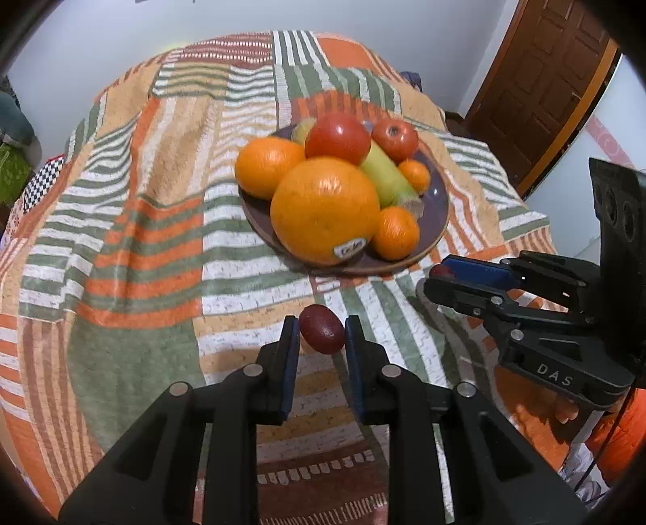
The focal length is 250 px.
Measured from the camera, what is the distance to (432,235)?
0.187 meters

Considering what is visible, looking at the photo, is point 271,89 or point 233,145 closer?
point 233,145

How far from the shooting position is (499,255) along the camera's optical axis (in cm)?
21.2

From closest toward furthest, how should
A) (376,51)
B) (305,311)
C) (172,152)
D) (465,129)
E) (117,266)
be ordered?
(305,311) → (117,266) → (172,152) → (376,51) → (465,129)

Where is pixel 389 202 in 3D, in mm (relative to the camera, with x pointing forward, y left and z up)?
(186, -51, 46)

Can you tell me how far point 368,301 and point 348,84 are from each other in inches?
13.04

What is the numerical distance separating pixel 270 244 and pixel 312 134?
8.4cm

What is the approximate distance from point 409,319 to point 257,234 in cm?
12.7

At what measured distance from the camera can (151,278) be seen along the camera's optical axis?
0.515 feet

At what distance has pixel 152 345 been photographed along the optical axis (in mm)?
134

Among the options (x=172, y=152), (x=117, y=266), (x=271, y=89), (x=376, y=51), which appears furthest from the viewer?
(x=376, y=51)

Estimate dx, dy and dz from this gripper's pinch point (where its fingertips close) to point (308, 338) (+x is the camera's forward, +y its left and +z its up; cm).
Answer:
(-1.6, 0.7, -0.2)

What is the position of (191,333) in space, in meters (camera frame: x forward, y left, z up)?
(0.141, 0.086, -0.048)

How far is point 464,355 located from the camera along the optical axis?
14.5cm

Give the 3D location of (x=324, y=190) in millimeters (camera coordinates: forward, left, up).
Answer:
(128, -1, 37)

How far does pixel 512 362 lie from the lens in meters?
0.081

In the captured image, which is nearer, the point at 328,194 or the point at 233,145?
the point at 328,194

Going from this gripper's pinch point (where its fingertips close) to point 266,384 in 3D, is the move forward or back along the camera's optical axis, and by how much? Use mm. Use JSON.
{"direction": "back", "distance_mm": 56}

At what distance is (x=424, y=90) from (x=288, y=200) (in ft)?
6.246

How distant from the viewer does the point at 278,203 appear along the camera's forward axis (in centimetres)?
13.5

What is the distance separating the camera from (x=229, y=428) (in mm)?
51

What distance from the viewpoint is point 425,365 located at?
5.61 inches

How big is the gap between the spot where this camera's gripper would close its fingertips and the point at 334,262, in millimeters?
40

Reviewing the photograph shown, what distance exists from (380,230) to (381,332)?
0.068 metres

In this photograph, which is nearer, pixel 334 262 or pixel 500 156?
pixel 334 262

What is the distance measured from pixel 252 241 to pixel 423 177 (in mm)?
155

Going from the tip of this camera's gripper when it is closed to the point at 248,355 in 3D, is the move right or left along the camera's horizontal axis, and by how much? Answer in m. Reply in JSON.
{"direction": "left", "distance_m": 0.046}
